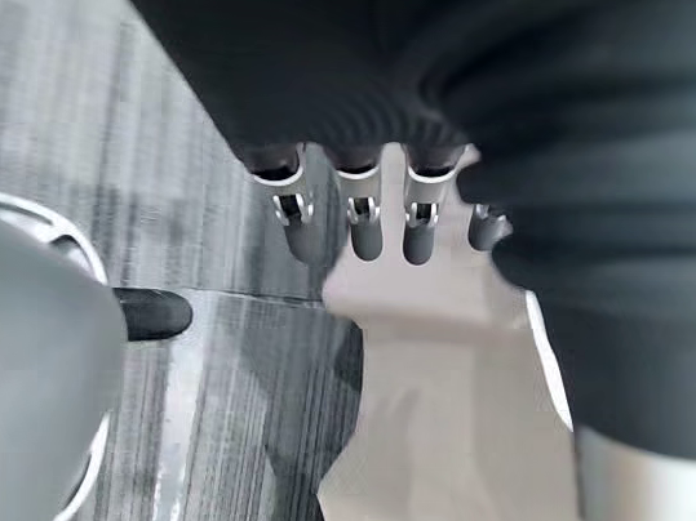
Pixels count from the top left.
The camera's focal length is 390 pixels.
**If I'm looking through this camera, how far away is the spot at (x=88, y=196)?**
Around 50.2 centimeters.

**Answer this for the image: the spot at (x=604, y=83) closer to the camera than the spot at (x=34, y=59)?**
yes

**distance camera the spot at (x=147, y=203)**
It's about 52.8 centimeters away.

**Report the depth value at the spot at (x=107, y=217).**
Somewhere near 50.9 centimeters.

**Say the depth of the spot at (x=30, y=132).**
The camera is 48.7 centimeters from the spot at (x=30, y=132).

